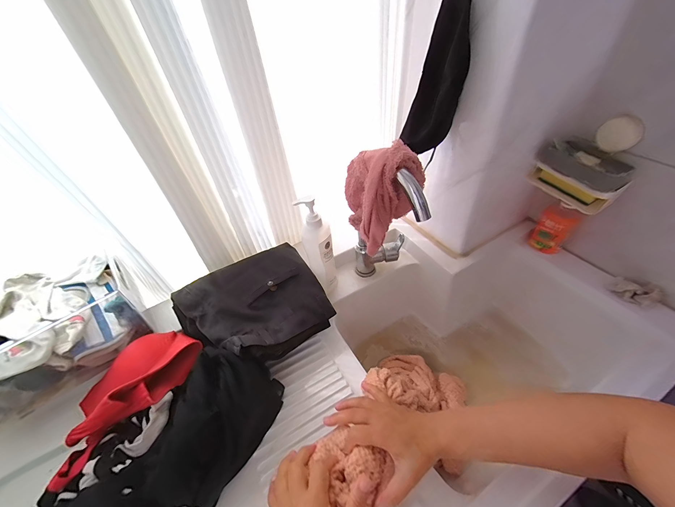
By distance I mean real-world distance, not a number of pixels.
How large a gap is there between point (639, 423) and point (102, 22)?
2.333 feet

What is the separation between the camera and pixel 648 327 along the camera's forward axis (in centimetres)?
52.8

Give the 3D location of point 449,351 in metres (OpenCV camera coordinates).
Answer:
(0.281, 0.246, 0.714)

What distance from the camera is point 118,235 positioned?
0.523 meters

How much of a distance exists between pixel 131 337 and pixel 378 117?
2.193ft

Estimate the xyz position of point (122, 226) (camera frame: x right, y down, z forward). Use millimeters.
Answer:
(-387, -48, 513)

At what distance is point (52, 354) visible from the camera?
1.565 ft

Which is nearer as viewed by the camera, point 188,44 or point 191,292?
point 188,44

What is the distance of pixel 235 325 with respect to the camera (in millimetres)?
532

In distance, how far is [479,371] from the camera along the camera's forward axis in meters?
0.688

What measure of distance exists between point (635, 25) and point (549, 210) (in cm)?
31.1

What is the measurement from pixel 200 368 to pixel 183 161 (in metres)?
0.343

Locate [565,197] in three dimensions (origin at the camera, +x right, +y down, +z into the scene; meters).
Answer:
(0.433, -0.106, 0.541)

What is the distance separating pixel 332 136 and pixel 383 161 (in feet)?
1.117

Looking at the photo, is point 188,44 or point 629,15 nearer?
point 188,44

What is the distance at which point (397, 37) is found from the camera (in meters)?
0.540

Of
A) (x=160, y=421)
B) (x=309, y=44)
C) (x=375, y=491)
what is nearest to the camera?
(x=375, y=491)

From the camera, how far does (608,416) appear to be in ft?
0.935

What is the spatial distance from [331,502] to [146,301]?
575mm

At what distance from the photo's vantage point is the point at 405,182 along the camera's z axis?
42.0 cm

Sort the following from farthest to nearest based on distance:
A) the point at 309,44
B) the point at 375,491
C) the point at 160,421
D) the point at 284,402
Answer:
1. the point at 309,44
2. the point at 284,402
3. the point at 160,421
4. the point at 375,491

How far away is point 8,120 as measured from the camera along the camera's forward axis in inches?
14.06

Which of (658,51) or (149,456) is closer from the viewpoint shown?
(149,456)
